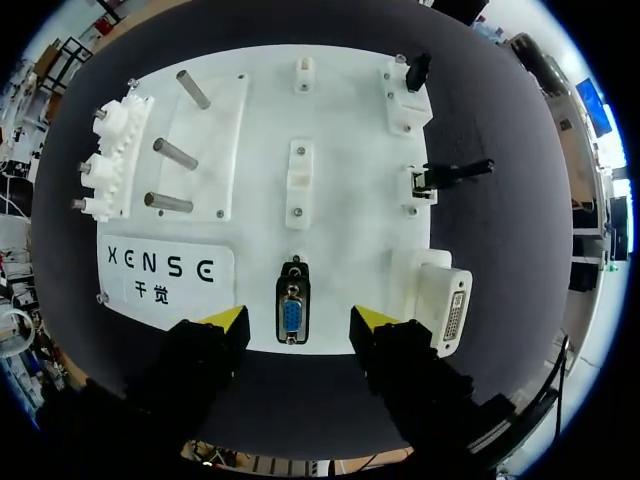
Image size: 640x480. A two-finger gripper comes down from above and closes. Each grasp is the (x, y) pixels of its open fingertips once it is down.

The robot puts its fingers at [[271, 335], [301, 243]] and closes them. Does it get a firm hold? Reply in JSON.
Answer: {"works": true}

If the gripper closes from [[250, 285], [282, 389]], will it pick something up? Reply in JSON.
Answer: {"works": false, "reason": "slips"}

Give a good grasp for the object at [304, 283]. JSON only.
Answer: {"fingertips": [[261, 296], [326, 297]]}

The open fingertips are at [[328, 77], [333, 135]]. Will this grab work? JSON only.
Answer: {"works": false, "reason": "misses"}

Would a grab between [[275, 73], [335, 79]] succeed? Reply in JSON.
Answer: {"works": true}

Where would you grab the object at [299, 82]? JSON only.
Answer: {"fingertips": [[282, 72], [328, 78]]}

